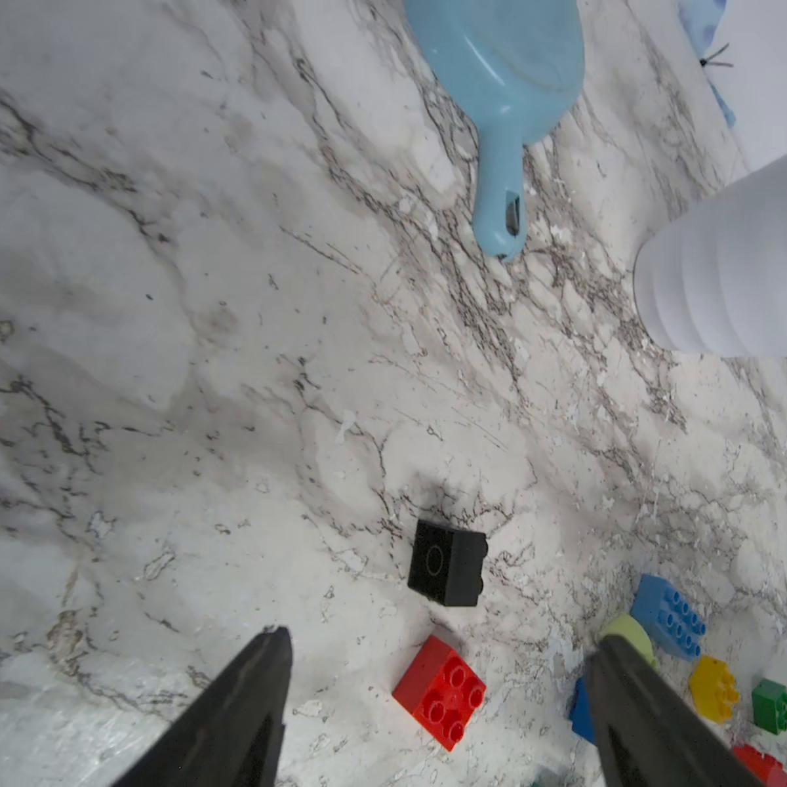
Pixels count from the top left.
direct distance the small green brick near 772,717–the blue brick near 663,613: 24.2 centimeters
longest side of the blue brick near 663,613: 6.7 centimeters
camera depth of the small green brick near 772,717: 42.3 centimeters
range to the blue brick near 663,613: 31.5 centimeters
